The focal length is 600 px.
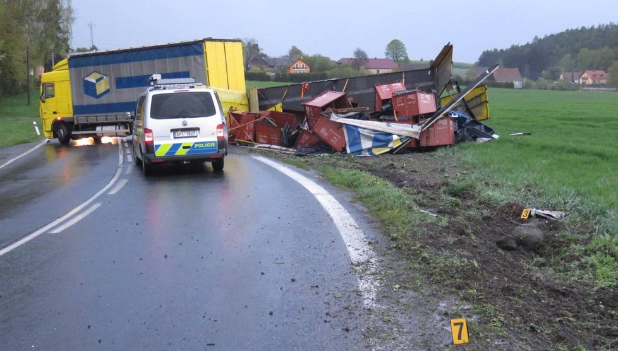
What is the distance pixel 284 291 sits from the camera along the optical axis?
530 centimetres

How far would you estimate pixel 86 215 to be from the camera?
9.17 m

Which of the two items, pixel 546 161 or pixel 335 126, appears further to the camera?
pixel 335 126

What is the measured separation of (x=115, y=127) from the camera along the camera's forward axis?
88.3 feet

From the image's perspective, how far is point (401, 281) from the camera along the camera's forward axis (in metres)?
5.38

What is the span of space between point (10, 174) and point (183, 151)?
594cm

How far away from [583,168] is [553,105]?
133 feet

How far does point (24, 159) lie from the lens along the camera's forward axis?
66.4 feet

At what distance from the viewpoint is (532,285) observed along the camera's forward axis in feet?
17.1

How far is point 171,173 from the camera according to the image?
13750 mm

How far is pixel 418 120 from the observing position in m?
17.2

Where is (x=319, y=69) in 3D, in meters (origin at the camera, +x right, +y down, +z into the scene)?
(1.12, -11.41, 64.56)

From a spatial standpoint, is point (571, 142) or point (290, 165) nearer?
point (290, 165)

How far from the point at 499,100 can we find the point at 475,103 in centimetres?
4343

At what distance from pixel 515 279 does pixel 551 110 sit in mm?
38688

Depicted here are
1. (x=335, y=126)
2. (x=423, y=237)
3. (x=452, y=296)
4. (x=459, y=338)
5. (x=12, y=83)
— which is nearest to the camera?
(x=459, y=338)

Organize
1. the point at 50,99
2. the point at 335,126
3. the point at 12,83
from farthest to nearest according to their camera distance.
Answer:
1. the point at 12,83
2. the point at 50,99
3. the point at 335,126

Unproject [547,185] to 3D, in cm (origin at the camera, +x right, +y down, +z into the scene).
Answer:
(391, 16, 981)

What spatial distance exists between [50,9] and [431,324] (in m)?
80.0

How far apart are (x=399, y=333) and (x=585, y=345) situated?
1.24m

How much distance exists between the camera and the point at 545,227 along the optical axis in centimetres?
724

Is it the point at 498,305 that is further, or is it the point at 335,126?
the point at 335,126

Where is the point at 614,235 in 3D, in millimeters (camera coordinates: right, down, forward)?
(3357, 656, 6578)
